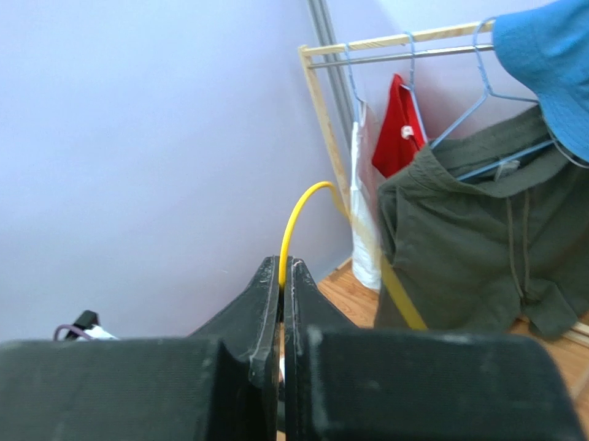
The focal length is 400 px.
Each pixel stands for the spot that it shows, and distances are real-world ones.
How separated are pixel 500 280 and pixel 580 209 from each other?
0.174m

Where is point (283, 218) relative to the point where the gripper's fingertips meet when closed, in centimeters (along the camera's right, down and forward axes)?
(-2.4, -2.1, 93.0)

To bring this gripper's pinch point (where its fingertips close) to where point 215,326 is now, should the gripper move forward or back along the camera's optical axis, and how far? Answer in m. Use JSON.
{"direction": "back", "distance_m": 0.067}

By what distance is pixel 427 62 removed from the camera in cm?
82.8

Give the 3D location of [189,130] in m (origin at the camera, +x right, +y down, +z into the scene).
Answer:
(-0.234, -0.201, 0.869)

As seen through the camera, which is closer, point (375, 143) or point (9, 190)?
point (9, 190)

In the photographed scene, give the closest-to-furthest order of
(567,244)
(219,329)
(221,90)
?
(219,329), (567,244), (221,90)

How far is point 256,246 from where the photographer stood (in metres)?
1.050

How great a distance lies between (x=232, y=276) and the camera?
1027 millimetres

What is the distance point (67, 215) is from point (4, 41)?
0.320 metres

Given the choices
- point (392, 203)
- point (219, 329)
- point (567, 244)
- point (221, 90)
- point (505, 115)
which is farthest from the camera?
point (221, 90)

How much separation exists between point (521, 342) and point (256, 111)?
96.8 centimetres

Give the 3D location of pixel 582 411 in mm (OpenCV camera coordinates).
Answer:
(468, 311, 656)

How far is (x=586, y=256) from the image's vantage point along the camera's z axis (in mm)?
716

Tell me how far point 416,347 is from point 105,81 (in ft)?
2.810

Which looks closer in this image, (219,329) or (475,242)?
(219,329)

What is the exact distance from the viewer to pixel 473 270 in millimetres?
710

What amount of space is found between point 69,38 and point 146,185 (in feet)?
1.011

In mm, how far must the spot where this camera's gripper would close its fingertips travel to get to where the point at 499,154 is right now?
609

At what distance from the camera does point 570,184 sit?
0.649m

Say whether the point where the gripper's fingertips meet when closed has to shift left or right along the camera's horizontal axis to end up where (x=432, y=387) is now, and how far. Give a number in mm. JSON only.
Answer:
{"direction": "right", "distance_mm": 17}

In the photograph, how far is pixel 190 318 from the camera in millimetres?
985

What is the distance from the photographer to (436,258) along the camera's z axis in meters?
0.681

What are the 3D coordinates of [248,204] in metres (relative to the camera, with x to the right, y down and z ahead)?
(-0.118, -0.041, 1.003)

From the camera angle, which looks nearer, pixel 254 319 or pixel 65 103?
pixel 254 319

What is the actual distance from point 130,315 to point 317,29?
0.830 metres

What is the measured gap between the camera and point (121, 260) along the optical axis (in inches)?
33.43
